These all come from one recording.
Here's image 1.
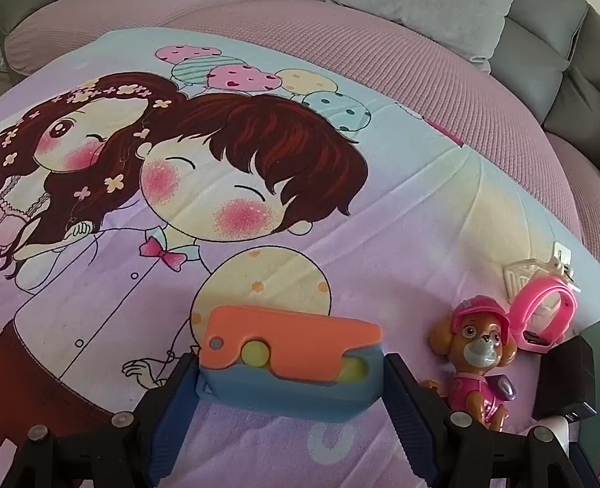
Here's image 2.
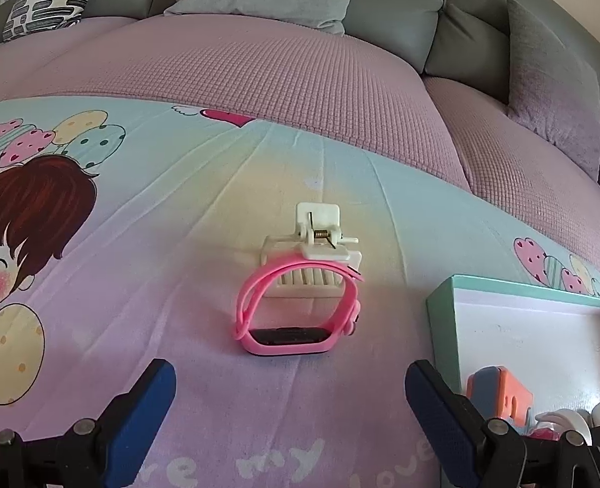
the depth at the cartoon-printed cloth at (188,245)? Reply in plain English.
From the lens, the cartoon-printed cloth at (188,245) is about 0.176 m away.
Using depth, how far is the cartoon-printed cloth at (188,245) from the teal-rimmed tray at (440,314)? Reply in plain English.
Between the cartoon-printed cloth at (188,245) and the teal-rimmed tray at (440,314), the distance is 0.156 m.
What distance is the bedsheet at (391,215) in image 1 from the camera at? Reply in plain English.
The camera depth at the bedsheet at (391,215) in image 1 is 0.185 m.
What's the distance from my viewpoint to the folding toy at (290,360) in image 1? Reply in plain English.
The folding toy at (290,360) in image 1 lies at roughly 0.097 m from the camera.
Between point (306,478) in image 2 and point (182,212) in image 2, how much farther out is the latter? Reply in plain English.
The depth of point (182,212) in image 2 minus the depth of point (306,478) in image 2 comes out to 0.073 m.
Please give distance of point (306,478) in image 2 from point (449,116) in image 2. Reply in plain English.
Going straight from point (306,478) in image 2 to point (449,116) in image 2 covers 0.610 m.
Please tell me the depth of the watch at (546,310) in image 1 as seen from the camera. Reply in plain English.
The camera sees the watch at (546,310) in image 1 at a depth of 0.170 m.
